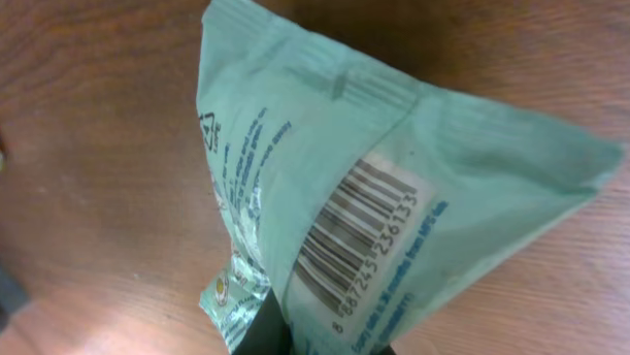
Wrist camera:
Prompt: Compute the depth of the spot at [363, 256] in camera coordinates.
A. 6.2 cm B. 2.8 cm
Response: A

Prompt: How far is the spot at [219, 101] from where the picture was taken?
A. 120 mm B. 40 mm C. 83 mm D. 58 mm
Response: C

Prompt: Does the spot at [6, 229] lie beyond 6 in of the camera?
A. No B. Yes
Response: B

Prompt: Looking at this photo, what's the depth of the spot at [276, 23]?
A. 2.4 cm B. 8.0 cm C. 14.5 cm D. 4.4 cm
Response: B

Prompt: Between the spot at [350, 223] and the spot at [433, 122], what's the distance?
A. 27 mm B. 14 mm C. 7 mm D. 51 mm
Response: A

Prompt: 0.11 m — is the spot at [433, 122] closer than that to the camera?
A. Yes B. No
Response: A

